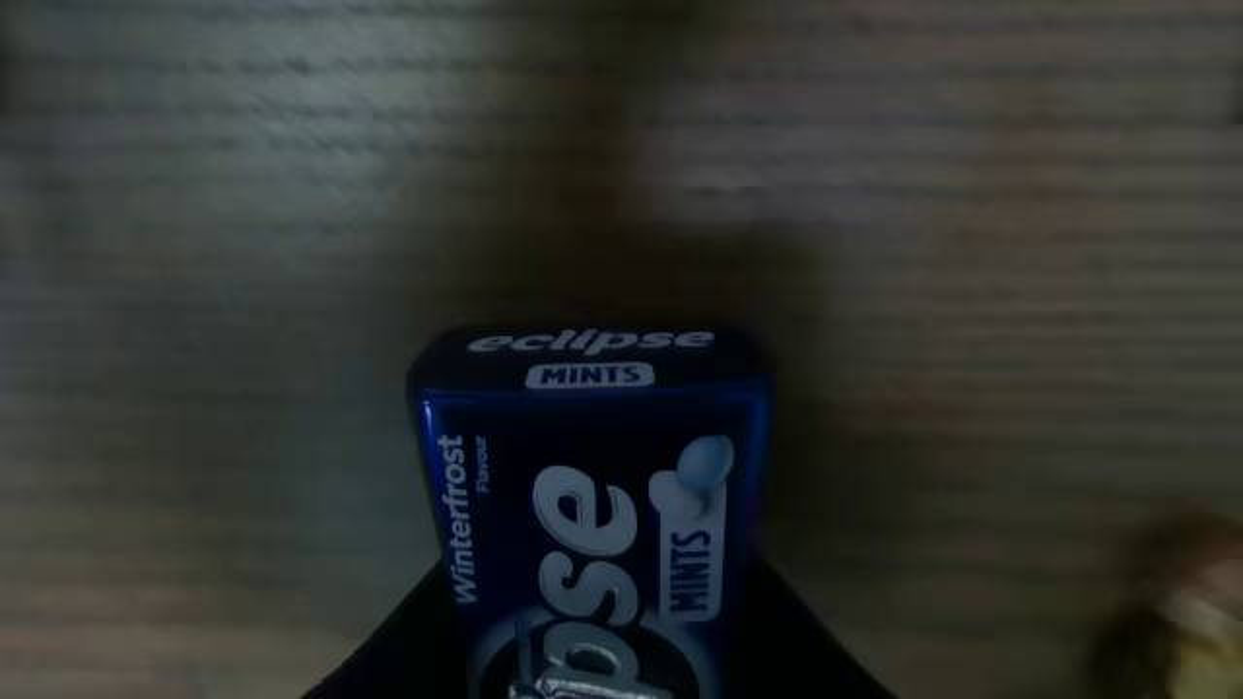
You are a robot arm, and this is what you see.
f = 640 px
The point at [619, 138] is 0 centimeters above the table.
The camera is 8 centimeters above the table.
